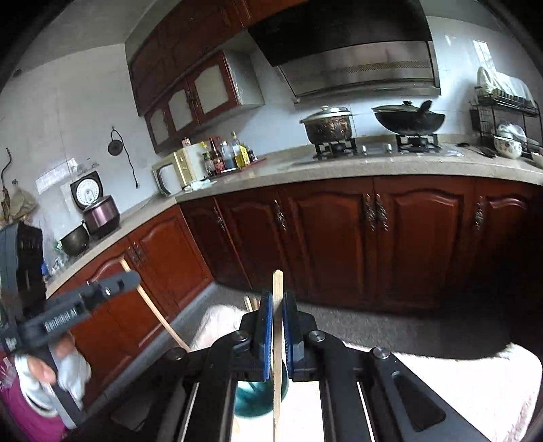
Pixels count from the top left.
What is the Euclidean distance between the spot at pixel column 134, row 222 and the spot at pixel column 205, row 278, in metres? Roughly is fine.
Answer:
Somewhere around 0.71 m.
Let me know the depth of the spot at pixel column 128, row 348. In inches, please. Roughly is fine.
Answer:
38 in from the camera.
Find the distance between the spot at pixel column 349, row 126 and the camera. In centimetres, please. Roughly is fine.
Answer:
80 cm.
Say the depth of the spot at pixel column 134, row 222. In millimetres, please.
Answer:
1035 mm from the camera.
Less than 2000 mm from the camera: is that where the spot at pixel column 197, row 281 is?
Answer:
Yes.
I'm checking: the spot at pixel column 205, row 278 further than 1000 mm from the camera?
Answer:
Yes.
